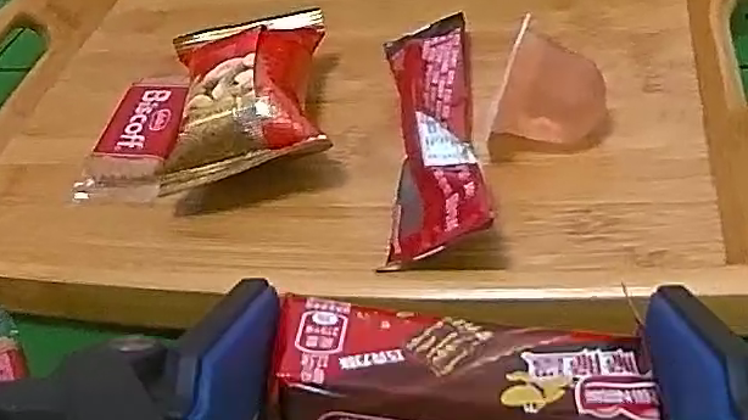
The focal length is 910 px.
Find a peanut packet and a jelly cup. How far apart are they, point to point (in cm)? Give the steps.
Peanut packet: pixel (247, 96), depth ≈ 31.6 cm
Jelly cup: pixel (552, 102), depth ≈ 31.9 cm
Gap across the image ≈ 10.8 cm
Depth gap = 31.9 − 31.6 = 0.3 cm
Distance = √(gap across the image² + depth gap²) = √(10.8² + 0.3²) = 10.8 cm
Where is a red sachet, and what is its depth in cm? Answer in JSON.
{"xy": [436, 145], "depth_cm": 30.2}
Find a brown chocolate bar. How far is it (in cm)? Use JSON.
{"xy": [464, 388], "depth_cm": 12.4}
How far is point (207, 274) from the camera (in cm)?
26.8
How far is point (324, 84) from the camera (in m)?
0.379
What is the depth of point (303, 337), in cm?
12.8
